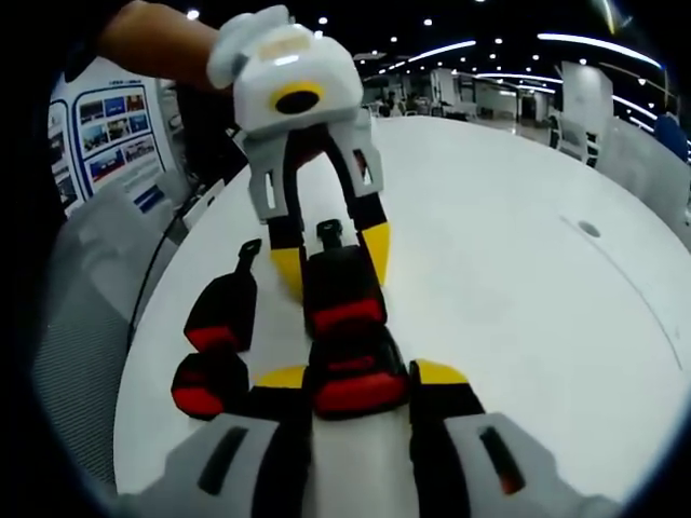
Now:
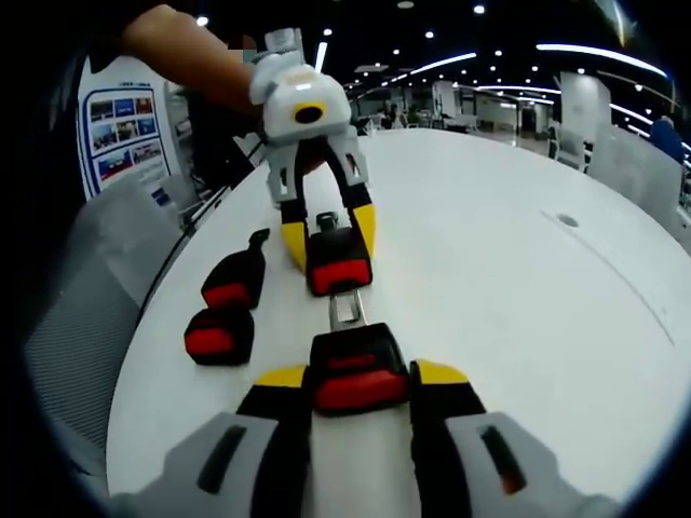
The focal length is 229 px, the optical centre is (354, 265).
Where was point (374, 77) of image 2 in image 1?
[371, 64]
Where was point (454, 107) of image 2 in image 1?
[453, 94]
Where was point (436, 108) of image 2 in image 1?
[435, 95]
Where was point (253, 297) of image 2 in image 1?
[242, 340]
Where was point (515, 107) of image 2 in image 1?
[515, 95]
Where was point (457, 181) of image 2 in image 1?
[469, 178]
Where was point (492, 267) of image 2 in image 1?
[520, 293]
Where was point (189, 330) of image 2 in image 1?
[175, 386]
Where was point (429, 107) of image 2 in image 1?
[427, 94]
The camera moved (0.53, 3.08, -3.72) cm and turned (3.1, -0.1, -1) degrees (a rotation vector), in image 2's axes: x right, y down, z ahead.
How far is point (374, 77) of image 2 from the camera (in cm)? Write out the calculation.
In image 1: (371, 64)
Lens distortion: too large to triangulate
Depth by eye ≈ 469.6 cm
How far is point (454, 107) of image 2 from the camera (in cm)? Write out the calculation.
In image 1: (453, 94)
Lens distortion: too large to triangulate
Depth by eye ≈ 448.3 cm
